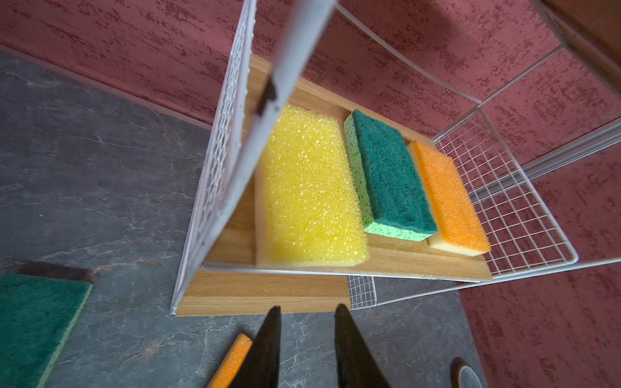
Do you know how wide the yellow sponge @ x=309, y=219 is? Don't use digits. -> seven centimetres
In this image, which is closer: the yellow sponge @ x=309, y=219 or the orange sponge @ x=234, y=360? -> the yellow sponge
